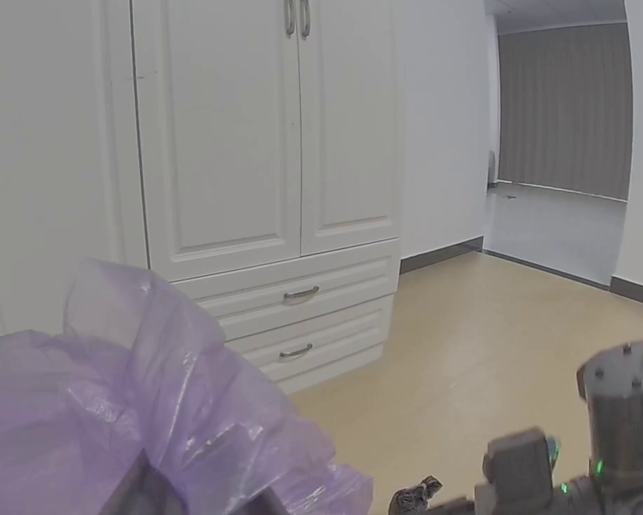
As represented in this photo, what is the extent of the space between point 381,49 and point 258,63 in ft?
1.38

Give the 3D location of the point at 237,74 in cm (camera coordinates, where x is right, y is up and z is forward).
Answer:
(-16.4, 40.3, 72.8)

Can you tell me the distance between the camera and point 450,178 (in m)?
2.31

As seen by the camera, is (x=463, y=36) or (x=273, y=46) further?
(x=463, y=36)

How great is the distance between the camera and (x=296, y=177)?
896 mm

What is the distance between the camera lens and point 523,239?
10.166ft

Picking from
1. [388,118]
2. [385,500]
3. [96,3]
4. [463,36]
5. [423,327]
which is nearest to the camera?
[96,3]

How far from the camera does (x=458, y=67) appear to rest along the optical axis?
84.48 inches

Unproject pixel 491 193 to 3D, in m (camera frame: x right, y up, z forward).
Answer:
(2.745, 0.964, 5.824)

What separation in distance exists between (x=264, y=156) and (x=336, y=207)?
0.870 ft

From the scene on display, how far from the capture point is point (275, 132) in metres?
0.83

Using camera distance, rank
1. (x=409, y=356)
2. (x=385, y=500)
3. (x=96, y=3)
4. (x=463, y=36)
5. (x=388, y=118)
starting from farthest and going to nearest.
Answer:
(x=463, y=36), (x=409, y=356), (x=388, y=118), (x=385, y=500), (x=96, y=3)

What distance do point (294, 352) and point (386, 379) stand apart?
37.0 centimetres

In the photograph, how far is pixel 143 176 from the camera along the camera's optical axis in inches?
25.71

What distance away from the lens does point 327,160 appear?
0.95 meters

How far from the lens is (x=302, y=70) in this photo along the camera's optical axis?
0.83 m

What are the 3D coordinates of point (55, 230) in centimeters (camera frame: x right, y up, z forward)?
(-49.8, 5.0, 56.3)

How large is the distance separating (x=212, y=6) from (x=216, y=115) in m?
0.24

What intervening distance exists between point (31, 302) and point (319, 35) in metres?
0.92

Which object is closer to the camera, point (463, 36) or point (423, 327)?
point (423, 327)

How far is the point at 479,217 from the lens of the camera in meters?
2.65

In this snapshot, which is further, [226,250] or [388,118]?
[388,118]

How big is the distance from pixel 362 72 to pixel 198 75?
0.48 m
